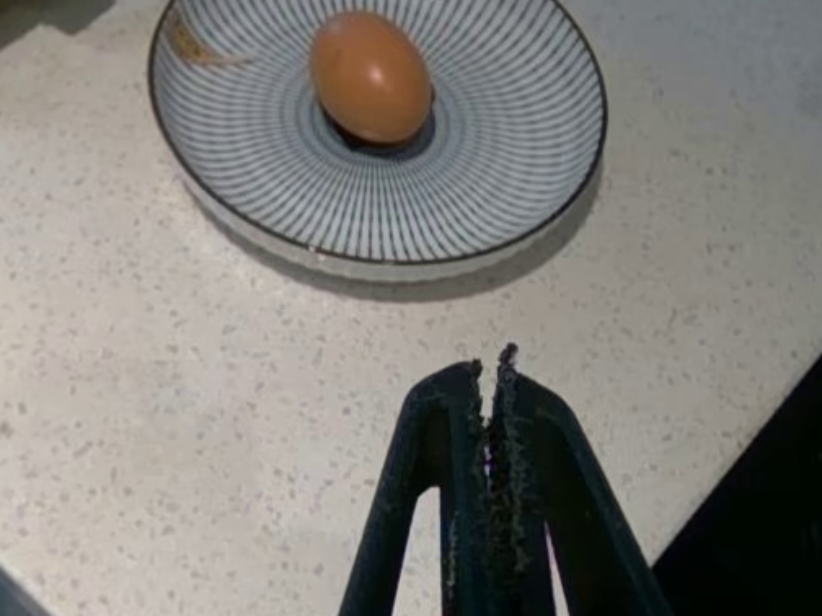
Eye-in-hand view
Please tell me the depth of the striped plate as seen from the camera.
From the viewpoint of this photo, the striped plate is 0.410 meters away.

Depth estimate for the brown egg, please.
Measured from the camera, the brown egg is 0.398 meters away.

Edge to edge, how wide is the brown egg?
A grasp on the brown egg requires a jaw opening of about 0.054 meters.

